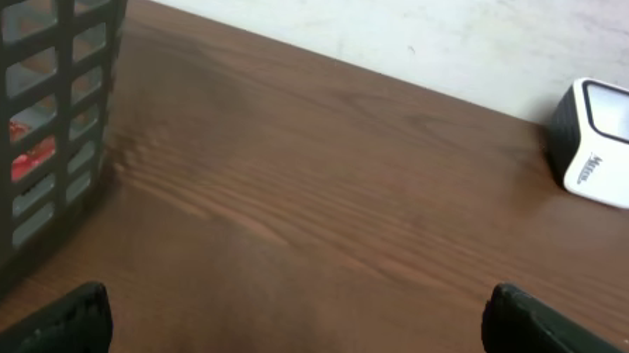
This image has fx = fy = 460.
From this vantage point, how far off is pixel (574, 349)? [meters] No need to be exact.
0.07
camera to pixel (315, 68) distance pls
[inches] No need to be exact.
23
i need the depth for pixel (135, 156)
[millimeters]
360
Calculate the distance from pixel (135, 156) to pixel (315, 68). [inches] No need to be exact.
11
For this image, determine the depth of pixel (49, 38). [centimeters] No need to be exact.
16
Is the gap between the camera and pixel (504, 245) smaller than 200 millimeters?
no
